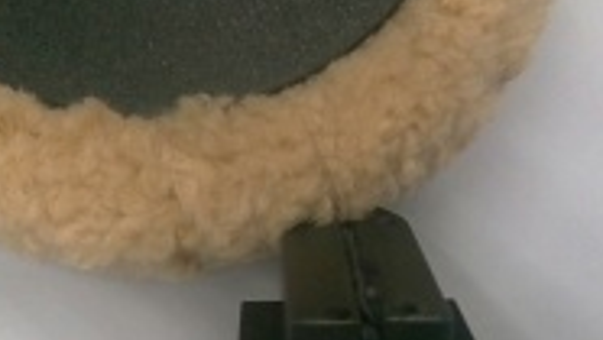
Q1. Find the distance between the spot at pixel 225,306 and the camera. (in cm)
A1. roughly 11.4 cm

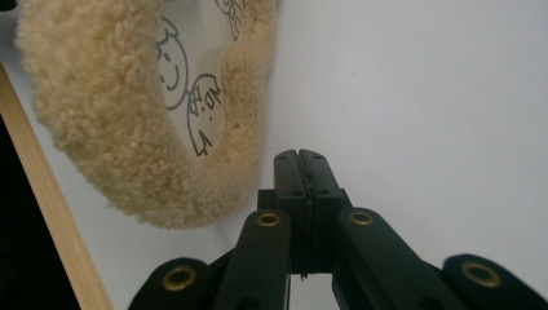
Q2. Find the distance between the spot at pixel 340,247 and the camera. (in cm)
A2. roughly 7.1 cm

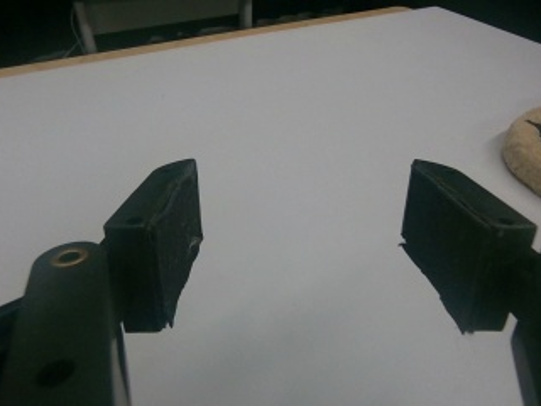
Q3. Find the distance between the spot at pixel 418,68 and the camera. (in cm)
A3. roughly 46.0 cm

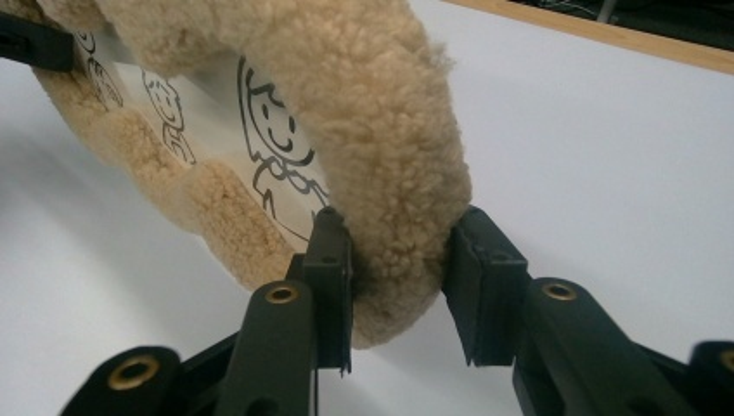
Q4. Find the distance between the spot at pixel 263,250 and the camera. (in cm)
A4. roughly 14.3 cm

